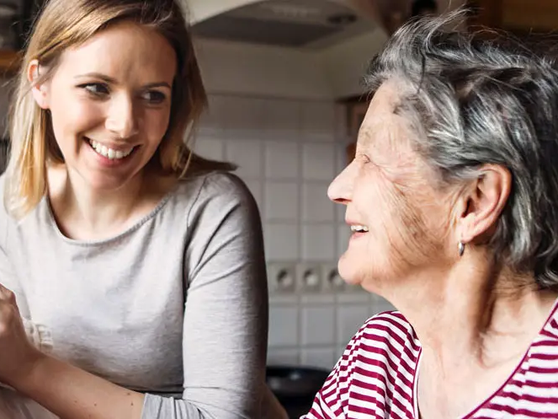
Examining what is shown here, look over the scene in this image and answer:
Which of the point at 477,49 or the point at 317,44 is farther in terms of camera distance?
the point at 317,44

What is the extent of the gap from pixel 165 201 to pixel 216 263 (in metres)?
0.09

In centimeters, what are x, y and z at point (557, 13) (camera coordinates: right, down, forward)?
(64, -45, 205)

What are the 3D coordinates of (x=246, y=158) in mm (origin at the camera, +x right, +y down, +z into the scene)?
(-48, -76, 1342)

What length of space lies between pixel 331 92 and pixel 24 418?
702 mm

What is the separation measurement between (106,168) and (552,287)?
48 centimetres

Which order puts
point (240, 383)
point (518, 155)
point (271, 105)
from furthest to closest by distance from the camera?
point (271, 105) → point (240, 383) → point (518, 155)

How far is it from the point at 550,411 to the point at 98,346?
1.62 feet

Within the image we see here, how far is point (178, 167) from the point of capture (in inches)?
39.3

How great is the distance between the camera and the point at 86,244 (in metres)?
0.97

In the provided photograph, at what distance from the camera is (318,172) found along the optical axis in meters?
1.39

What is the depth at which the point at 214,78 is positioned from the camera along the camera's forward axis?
128cm

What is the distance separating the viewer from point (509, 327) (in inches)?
29.3

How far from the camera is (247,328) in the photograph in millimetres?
916

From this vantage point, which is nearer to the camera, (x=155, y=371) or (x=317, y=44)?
(x=155, y=371)

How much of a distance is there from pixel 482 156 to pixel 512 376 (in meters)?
0.18

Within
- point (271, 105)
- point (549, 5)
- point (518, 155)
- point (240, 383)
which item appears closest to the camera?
point (518, 155)

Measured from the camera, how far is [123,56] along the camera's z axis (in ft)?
3.08

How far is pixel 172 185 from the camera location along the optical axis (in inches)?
38.5

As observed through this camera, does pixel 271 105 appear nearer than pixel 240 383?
No

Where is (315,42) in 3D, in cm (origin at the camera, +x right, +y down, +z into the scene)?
(6, -25, 137)

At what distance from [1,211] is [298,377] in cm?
53

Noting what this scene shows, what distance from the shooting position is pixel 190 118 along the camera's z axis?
1031 millimetres
